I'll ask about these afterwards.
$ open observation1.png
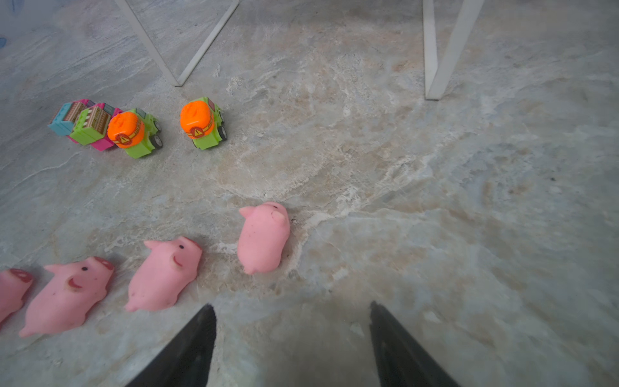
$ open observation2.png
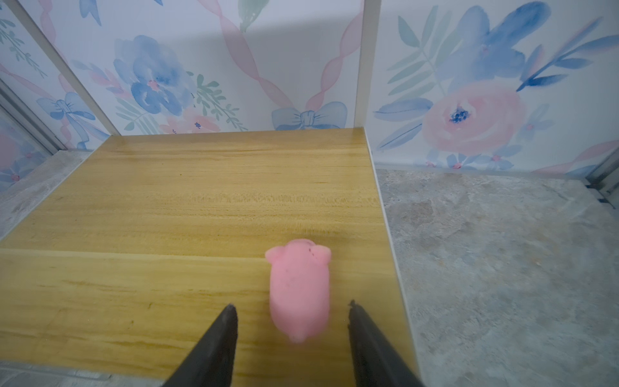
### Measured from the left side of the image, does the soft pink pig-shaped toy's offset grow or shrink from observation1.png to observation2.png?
grow

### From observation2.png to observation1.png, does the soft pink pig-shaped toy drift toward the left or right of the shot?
left

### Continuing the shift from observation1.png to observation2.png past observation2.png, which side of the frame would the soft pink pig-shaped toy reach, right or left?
right

